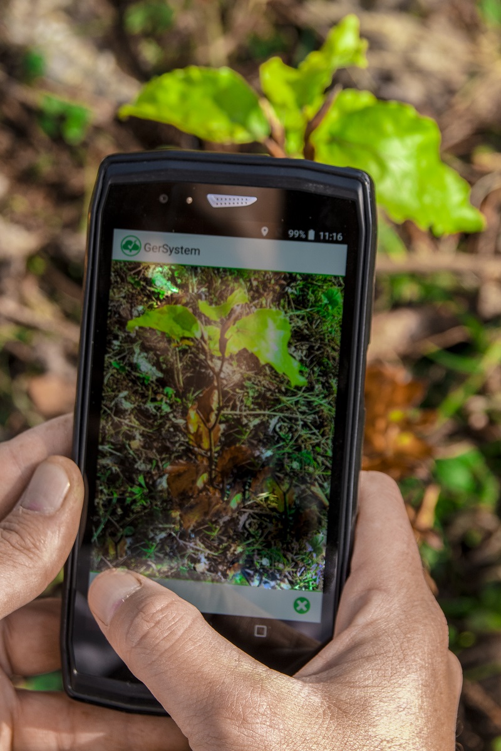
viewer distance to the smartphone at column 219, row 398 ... 23.5 cm
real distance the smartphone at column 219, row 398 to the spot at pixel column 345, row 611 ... 6.7 cm
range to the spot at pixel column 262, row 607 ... 23.1 cm
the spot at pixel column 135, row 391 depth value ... 23.6 cm
